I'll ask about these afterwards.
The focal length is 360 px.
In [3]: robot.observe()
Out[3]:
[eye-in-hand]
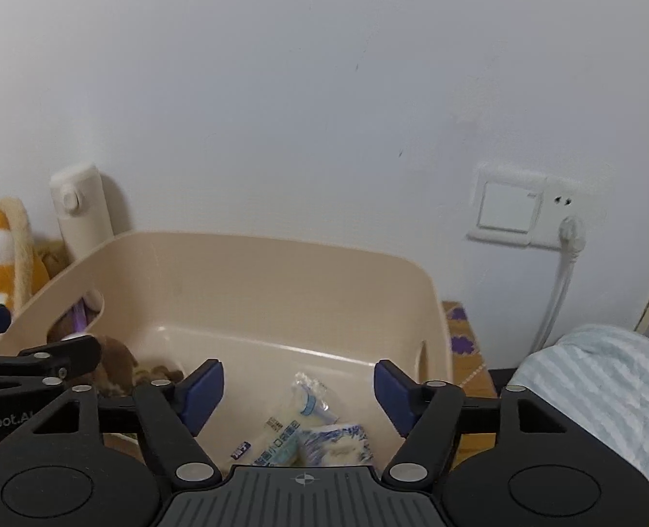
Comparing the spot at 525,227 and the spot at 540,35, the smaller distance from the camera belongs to the spot at 540,35.
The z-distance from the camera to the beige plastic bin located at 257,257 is 31.5 cm.
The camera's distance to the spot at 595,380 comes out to 29.1 cm.
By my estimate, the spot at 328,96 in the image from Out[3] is 33.2 cm from the camera.
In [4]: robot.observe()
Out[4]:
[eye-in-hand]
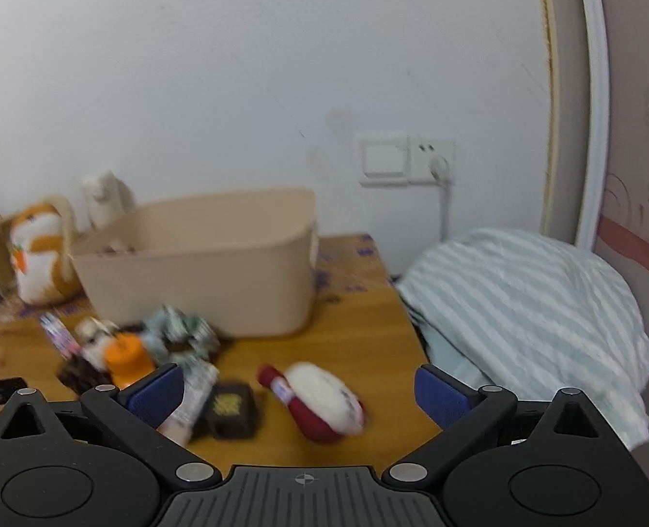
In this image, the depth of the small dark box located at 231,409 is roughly 26.0 cm.
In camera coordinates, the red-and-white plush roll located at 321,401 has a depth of 24.8 cm.
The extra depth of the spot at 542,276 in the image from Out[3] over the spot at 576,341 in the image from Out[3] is 7.4 cm.
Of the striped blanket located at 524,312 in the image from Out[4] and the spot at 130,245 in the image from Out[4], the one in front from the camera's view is the striped blanket located at 524,312 in the image from Out[4].
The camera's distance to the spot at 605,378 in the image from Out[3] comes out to 28.8 cm.
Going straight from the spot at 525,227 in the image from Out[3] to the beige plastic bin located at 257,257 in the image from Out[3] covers 30.7 cm.
